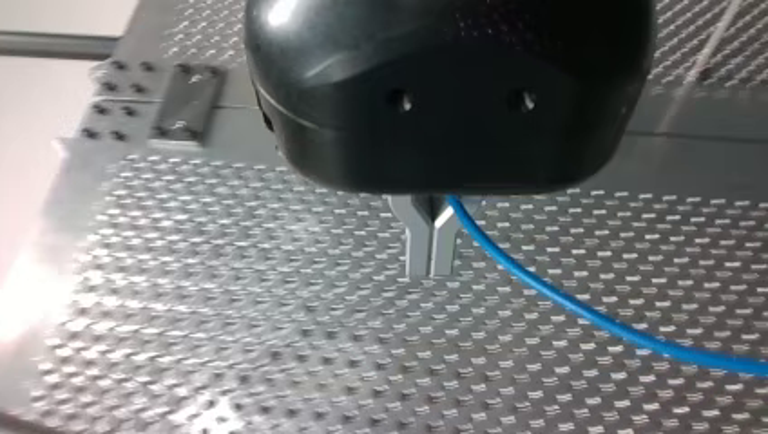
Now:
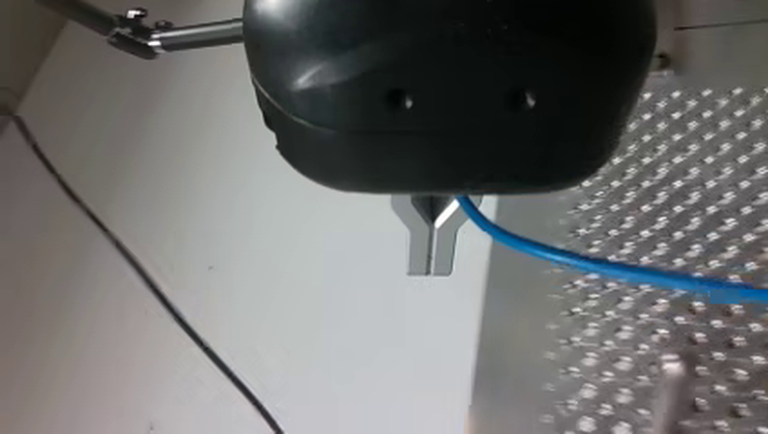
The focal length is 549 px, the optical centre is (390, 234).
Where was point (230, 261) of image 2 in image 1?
out of view
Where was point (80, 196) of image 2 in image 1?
out of view
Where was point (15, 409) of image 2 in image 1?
out of view
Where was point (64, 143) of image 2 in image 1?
out of view
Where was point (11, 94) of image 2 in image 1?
out of view
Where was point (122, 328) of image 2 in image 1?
out of view
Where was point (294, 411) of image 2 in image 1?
out of view
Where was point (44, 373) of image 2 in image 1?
out of view
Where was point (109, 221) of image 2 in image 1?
out of view
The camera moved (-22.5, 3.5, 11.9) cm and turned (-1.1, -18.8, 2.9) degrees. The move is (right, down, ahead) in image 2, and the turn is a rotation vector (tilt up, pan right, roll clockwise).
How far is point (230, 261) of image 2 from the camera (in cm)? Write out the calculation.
Match in image 1: out of view, so can't triangulate
Depth: about 50.8 cm
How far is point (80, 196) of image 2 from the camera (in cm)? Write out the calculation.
Match in image 1: out of view, so can't triangulate
Depth: about 63.4 cm
